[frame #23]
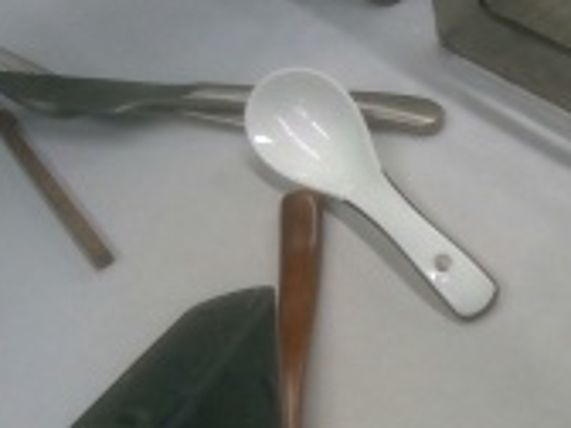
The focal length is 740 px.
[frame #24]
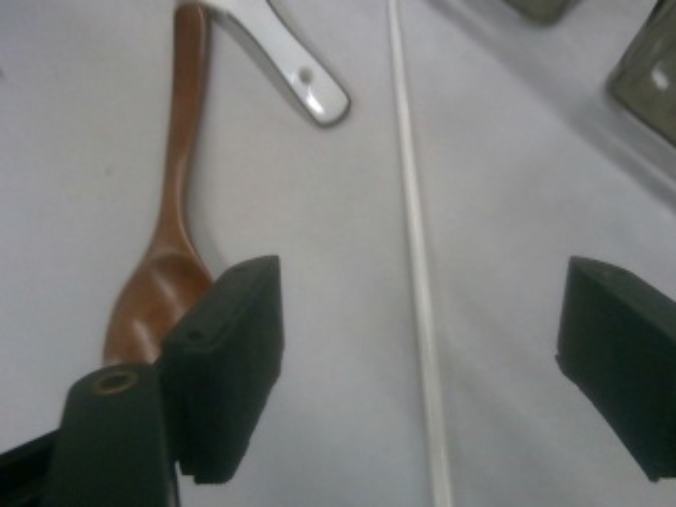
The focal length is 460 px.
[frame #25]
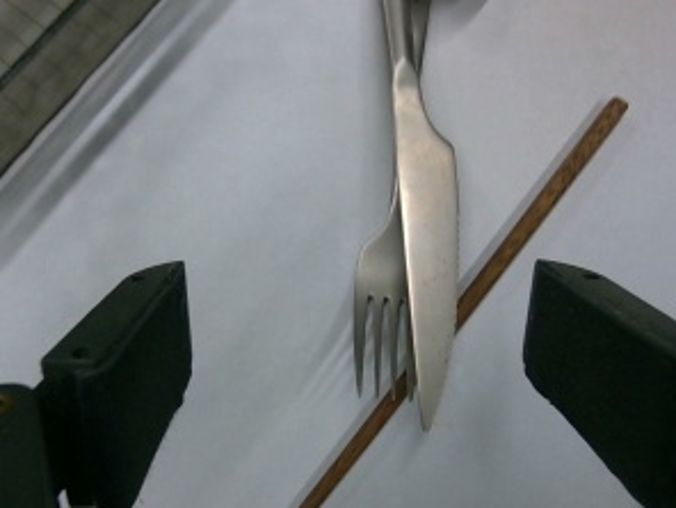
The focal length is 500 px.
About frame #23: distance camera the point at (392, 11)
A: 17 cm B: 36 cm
B
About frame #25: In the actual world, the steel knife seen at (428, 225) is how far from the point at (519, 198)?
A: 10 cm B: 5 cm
B
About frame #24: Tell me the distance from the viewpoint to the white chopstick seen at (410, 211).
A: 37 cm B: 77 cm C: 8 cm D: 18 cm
D
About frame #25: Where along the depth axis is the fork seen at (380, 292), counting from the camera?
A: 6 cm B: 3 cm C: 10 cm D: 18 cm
D
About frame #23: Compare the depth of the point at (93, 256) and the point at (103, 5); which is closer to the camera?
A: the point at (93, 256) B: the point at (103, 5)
A
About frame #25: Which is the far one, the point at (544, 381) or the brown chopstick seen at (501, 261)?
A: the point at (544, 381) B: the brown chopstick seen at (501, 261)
B
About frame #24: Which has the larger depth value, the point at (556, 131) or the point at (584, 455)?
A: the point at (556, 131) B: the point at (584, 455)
A
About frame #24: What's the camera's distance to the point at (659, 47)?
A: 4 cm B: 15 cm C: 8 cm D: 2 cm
B
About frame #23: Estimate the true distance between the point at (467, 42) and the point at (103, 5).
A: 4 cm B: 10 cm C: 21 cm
C
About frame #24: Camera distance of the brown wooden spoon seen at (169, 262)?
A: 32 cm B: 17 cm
B
